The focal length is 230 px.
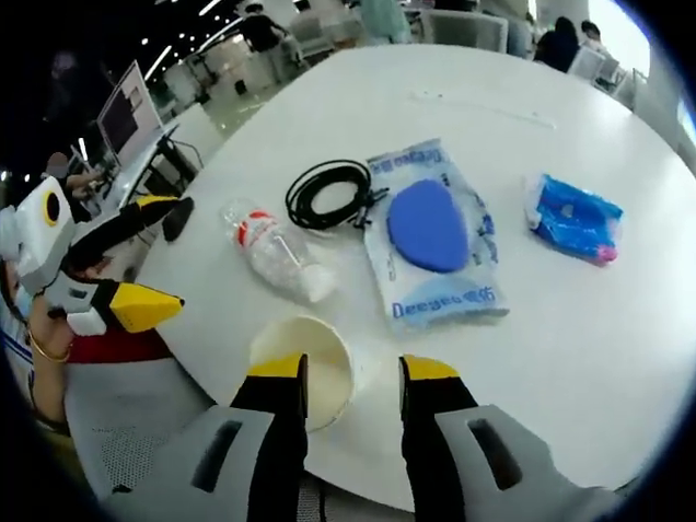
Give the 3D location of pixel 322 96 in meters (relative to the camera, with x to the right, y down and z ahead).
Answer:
(-0.064, -0.398, 0.458)

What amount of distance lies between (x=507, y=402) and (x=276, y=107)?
730mm

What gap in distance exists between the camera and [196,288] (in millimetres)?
283

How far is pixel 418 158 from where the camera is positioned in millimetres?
251

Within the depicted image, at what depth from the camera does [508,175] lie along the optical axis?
22.6 centimetres

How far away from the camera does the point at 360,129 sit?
33.9 cm

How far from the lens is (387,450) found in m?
0.142

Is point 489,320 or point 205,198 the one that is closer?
point 489,320

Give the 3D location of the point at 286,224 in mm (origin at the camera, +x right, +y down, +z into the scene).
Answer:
(-78, -45, 282)

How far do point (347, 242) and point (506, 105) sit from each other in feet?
1.358

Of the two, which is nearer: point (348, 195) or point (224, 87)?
point (348, 195)

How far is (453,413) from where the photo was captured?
57 millimetres

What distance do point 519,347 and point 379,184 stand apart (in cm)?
22.7

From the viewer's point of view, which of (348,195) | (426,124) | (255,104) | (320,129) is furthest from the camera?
(255,104)

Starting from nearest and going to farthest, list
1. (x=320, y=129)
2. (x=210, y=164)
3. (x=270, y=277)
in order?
(x=270, y=277) < (x=320, y=129) < (x=210, y=164)

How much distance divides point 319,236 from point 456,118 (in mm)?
297

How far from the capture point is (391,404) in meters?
0.162

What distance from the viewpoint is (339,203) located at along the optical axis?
0.274m

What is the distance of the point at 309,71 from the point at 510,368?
96.6 cm

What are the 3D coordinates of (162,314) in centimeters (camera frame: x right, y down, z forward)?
(-10.9, 3.2, 10.1)

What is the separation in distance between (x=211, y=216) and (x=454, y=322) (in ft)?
1.284

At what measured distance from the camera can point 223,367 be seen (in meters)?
0.216
